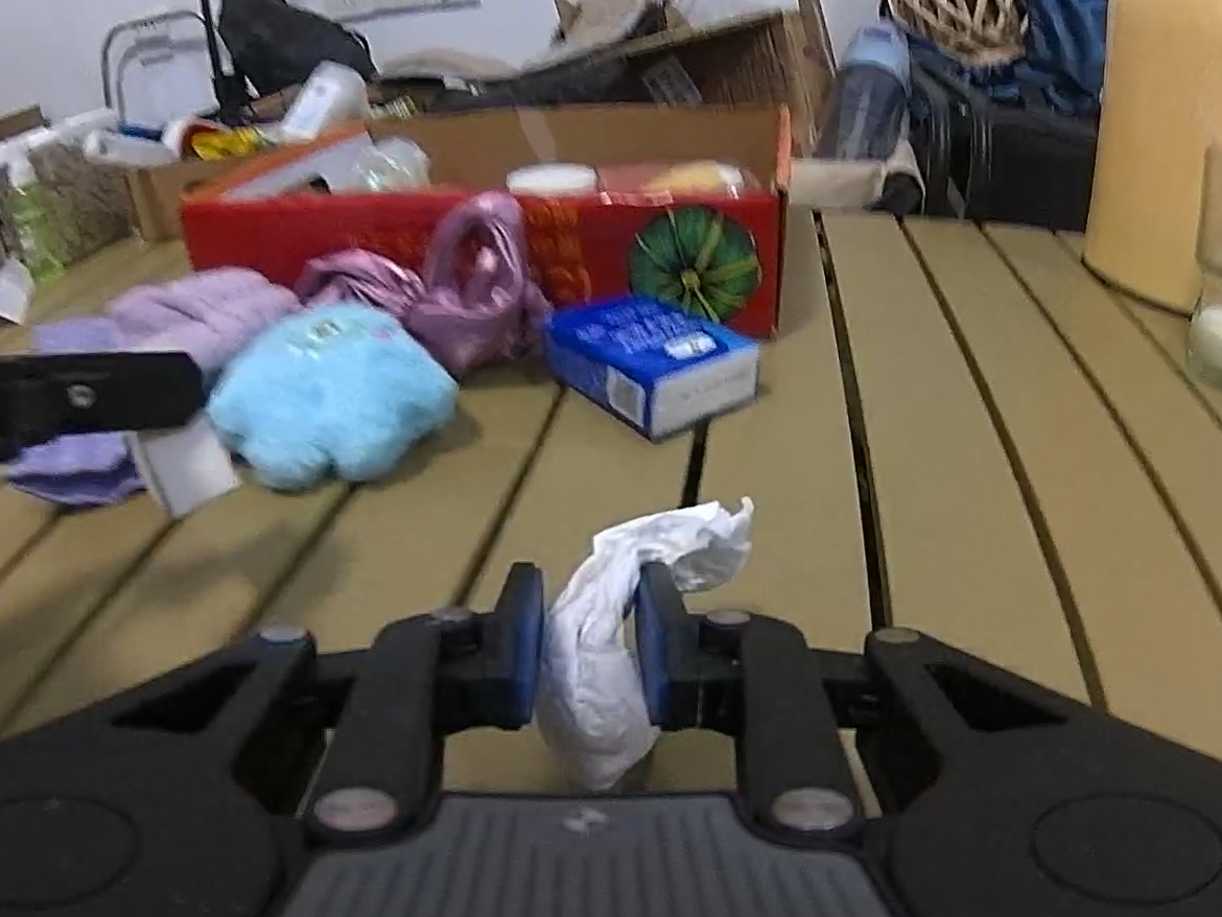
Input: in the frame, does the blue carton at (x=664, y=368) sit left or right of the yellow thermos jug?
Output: left
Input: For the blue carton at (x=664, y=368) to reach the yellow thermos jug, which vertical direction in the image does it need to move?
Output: up
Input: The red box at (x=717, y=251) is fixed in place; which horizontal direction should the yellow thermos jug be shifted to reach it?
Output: left
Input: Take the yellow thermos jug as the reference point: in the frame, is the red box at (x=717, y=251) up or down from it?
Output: down
